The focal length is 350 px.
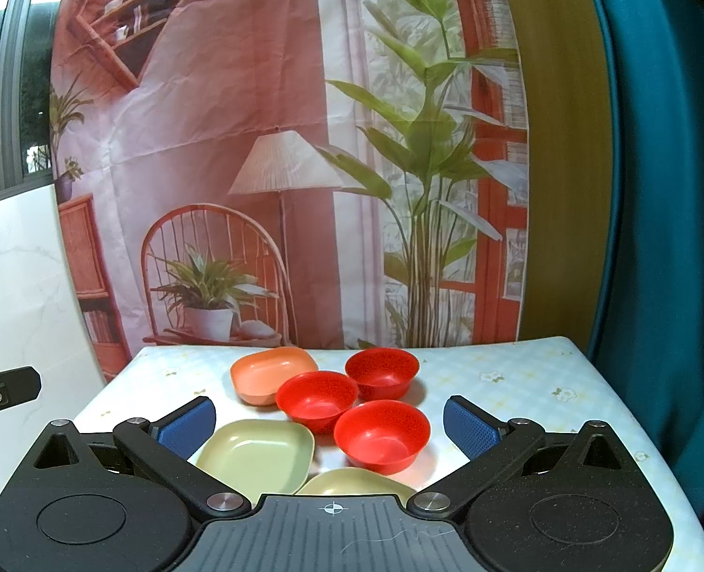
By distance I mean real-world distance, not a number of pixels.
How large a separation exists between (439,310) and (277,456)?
1.488 feet

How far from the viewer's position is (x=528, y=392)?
1.688ft

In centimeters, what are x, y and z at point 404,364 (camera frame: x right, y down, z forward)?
(8.8, 12.9, 57.1)

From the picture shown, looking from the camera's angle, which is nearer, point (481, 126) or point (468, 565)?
point (468, 565)

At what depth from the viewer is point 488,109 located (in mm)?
585

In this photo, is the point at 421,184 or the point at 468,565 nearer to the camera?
the point at 468,565

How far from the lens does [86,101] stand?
26.03 inches

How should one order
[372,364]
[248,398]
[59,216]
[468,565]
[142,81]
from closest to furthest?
[468,565] → [248,398] → [372,364] → [142,81] → [59,216]

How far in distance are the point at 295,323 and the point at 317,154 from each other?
1.247ft

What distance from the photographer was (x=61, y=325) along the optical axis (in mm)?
917

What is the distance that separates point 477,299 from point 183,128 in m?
0.75

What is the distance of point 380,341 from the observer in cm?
78.4

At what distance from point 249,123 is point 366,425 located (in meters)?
0.61

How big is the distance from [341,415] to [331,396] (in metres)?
0.09

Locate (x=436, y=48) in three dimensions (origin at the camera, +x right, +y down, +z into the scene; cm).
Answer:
(16.9, -46.5, 55.8)

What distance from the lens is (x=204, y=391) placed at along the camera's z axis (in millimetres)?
577

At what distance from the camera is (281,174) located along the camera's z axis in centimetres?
68.5

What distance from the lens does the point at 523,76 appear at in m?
0.55

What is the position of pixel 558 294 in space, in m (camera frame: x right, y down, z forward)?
(0.480, 0.010, 0.719)

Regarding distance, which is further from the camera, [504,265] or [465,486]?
[504,265]

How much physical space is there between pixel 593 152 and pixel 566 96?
14.0cm

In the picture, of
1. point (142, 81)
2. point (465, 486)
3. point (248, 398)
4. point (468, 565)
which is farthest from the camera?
point (142, 81)

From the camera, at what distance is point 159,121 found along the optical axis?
673mm
